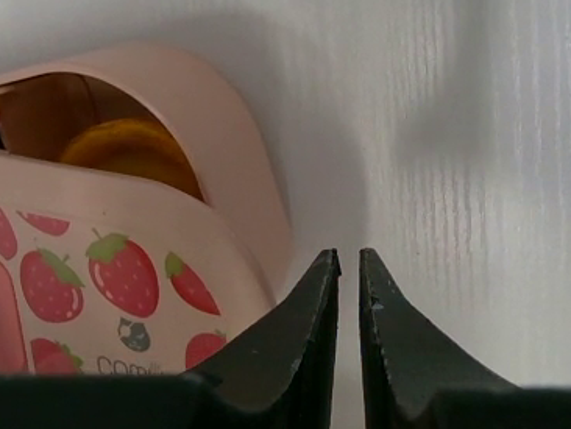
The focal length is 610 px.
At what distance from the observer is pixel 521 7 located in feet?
0.48

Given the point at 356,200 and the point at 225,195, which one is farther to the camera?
the point at 356,200

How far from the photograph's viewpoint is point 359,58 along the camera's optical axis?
17.1 centimetres

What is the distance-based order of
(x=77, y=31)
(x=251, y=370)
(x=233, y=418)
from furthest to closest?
(x=77, y=31) > (x=251, y=370) > (x=233, y=418)

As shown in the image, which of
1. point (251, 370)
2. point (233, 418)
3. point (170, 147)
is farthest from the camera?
point (170, 147)

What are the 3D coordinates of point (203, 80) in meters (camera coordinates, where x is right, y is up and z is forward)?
(-0.024, 0.040, 0.183)

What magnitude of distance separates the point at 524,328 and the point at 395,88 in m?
0.09

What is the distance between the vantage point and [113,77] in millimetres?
165

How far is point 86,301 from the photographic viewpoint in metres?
0.18

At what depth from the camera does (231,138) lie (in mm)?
177

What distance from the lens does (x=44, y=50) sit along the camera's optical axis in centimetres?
21.5

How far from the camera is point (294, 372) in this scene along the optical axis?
7.8cm

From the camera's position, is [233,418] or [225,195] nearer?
[233,418]

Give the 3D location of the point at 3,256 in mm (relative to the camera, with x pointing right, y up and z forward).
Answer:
(-80, -12, 185)

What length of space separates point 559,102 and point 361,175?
6.2 centimetres

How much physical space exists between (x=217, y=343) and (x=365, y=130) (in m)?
0.07

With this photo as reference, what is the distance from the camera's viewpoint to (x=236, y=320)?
156mm

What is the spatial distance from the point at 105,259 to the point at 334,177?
0.231ft

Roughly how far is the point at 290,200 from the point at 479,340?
76 mm

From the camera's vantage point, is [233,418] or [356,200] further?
[356,200]

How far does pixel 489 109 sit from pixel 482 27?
0.075 feet

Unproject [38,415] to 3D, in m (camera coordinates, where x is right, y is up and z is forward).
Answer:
(-0.013, -0.011, 0.035)

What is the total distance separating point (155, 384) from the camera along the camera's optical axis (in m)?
0.04
